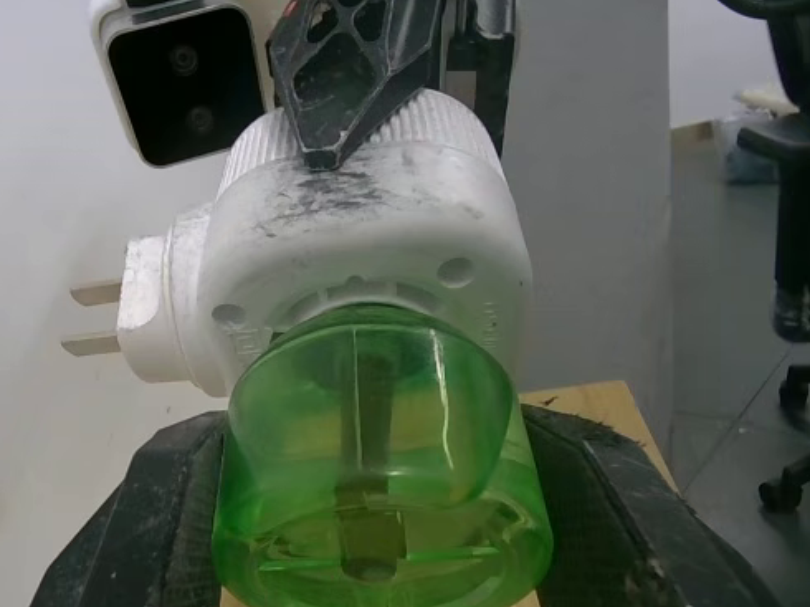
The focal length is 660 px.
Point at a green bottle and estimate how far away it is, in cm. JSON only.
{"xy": [381, 508], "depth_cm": 7.4}
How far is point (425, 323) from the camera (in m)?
0.082
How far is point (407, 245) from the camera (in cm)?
8.8
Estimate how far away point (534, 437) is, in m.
0.087
